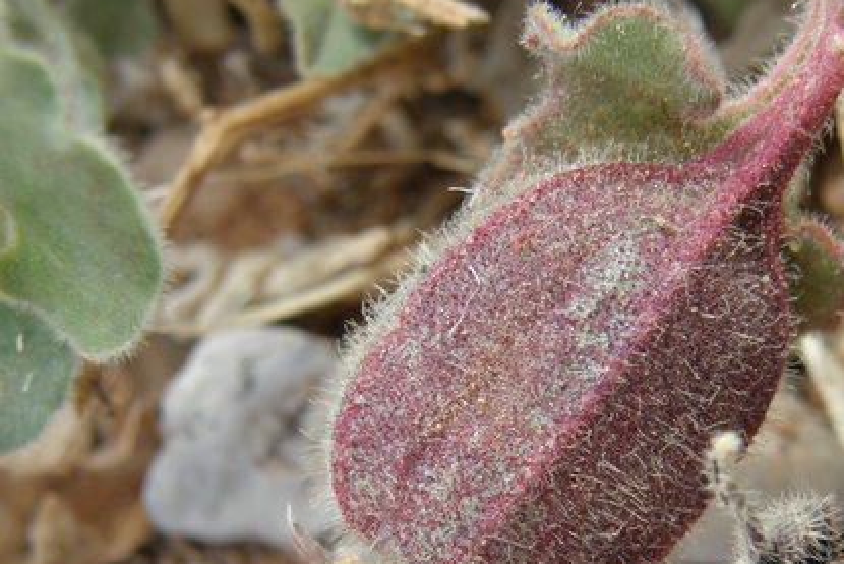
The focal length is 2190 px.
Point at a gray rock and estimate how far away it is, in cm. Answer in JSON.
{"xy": [238, 438], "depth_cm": 17.4}
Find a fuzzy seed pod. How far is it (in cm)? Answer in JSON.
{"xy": [572, 375], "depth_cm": 13.2}
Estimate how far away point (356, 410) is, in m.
0.135
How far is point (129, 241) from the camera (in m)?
0.141
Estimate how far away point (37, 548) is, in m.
0.169
